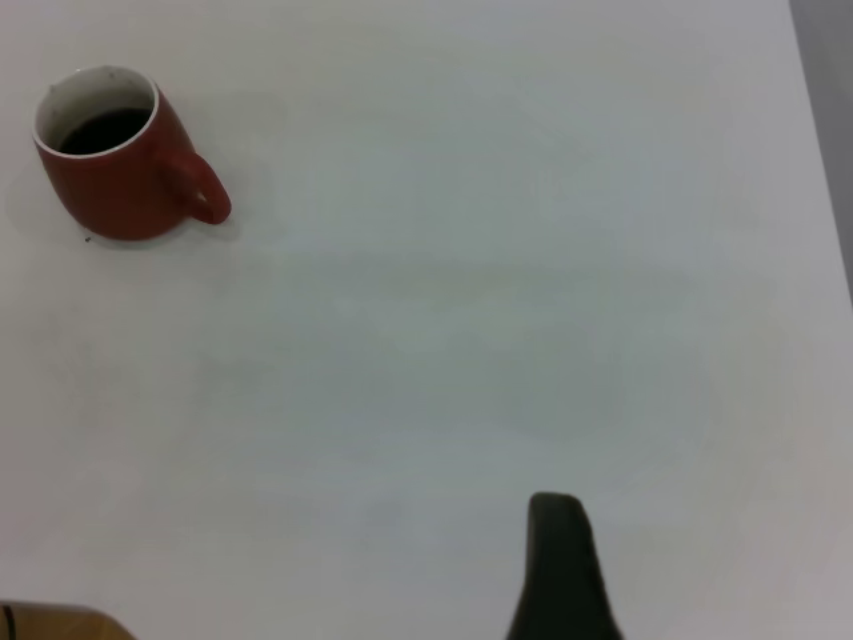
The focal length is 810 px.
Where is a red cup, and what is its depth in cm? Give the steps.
Position in the image: (113, 187)
Opposite edges: (61, 202), (182, 124)
Apparent span = √((182 − 61)² + (202 − 124)²) = 144 px
Actual span ≈ 9.7 cm
Distance from the camera = focal length × actual span ÷ apparent span = 810 × 9.7 ÷ 144 = 54.6 cm
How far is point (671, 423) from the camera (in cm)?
50.9
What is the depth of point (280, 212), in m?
0.589
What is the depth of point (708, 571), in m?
0.465
